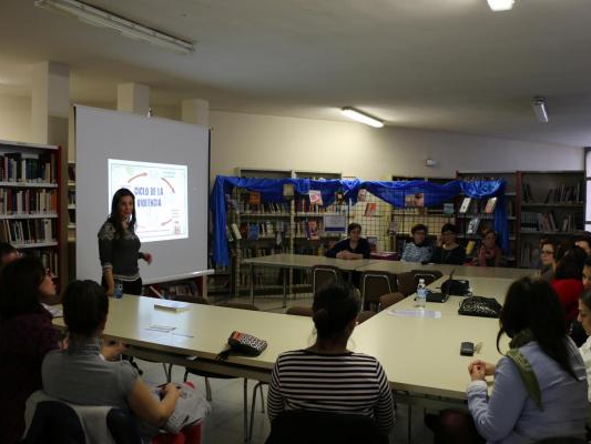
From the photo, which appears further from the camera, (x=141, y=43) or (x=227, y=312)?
(x=141, y=43)

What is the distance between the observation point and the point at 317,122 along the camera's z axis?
9.95 m

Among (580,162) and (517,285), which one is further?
(580,162)

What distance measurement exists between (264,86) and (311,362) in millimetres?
5734

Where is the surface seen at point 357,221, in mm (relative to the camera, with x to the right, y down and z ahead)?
(1181, -11, 10126)

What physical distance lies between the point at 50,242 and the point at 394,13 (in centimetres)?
429

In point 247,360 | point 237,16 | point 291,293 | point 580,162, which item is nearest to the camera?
point 247,360

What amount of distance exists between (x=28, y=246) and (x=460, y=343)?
4.68 m

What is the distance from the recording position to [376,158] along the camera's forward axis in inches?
421

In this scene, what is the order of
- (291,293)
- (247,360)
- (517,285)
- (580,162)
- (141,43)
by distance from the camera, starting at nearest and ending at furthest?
(517,285) → (247,360) → (141,43) → (291,293) → (580,162)

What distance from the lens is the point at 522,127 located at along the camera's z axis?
10450 mm

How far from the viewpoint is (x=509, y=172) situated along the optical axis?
865 centimetres

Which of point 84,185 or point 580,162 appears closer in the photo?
point 84,185

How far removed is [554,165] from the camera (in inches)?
499

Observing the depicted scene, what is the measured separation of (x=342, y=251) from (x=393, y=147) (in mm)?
4306

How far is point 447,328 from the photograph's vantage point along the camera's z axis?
329cm

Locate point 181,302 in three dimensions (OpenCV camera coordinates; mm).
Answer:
(-874, 615, 4073)

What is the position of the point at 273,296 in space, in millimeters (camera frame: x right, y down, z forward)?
(-362, 1221, 8687)

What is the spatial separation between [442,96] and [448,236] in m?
2.17

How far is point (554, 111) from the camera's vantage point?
8684 mm

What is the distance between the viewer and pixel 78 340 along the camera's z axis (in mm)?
1980

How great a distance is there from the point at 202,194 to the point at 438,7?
4153 millimetres

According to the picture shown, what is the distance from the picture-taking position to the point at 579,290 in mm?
3408
